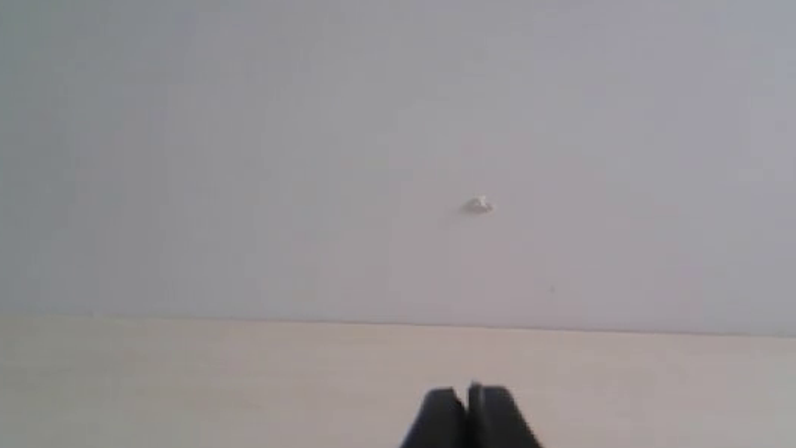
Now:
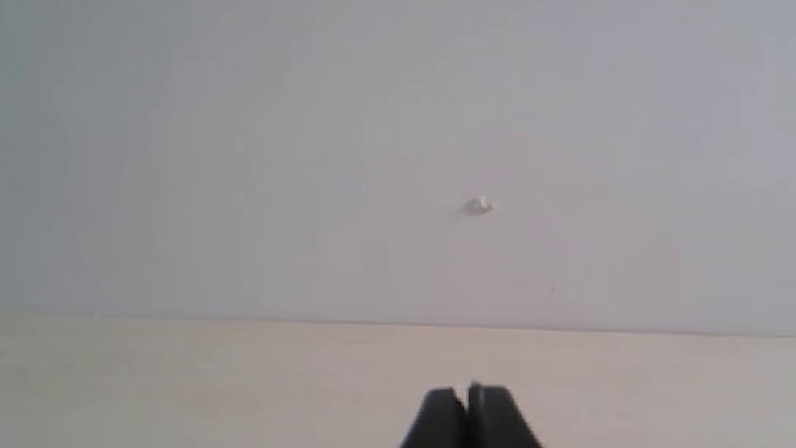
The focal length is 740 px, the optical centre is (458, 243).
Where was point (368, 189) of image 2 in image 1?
[368, 189]
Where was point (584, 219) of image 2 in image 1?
[583, 219]
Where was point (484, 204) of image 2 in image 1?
[484, 204]
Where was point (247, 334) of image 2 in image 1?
[247, 334]
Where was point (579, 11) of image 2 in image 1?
[579, 10]
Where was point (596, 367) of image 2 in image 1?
[596, 367]
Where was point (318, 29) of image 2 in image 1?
[318, 29]
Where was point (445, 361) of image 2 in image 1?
[445, 361]
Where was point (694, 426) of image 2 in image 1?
[694, 425]
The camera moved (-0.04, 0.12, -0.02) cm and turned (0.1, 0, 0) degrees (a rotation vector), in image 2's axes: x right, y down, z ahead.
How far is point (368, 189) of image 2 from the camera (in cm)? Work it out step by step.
Same point in image 1: (368, 189)
Lens distortion: small
Corrected for the turn = (368, 189) rotated by (-0.1, 0, 0) degrees = (368, 190)
Parallax in y = 190 − 189 = 1 px, too small to triangulate
Depth ≈ 65.3 cm
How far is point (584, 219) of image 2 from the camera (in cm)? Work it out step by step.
Same point in image 1: (583, 219)
Lens distortion: small
Corrected for the turn = (583, 219) rotated by (-0.1, 0, 0) degrees = (583, 220)
Parallax in x = 583 − 584 = -1 px, too small to triangulate
Depth ≈ 68.9 cm
